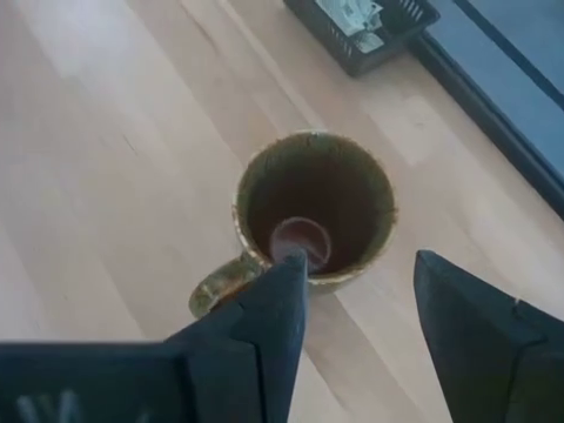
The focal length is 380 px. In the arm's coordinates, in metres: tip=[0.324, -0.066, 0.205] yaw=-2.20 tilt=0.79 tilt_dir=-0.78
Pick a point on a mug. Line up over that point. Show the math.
Mug: at (314, 205)
Spot straight below the gripper: (295, 339)
Gap right in the picture ~ 0.009 m
Gap up in the picture ~ 0.100 m
Picture right, in the arm's axes = (cos(yaw), sin(yaw)) = (cos(-2.20), sin(-2.20)) = (-0.589, -0.808)
Picture up, in the arm's axes = (-sin(yaw), cos(yaw)) = (0.808, -0.589)
Move = gap right * picture right + gap up * picture up = 0.009 * (-0.589, -0.808) + 0.100 * (0.808, -0.589) = (0.075, -0.066) m
New position = tip + move = (0.324, -0.066) + (0.075, -0.066) = (0.399, -0.132) m
Distance to move = sqrt(0.075**2 + (-0.066)**2) = 0.100 m
Lined up before moving (within 0.02 m)? 0.100 >= 0.02, so no
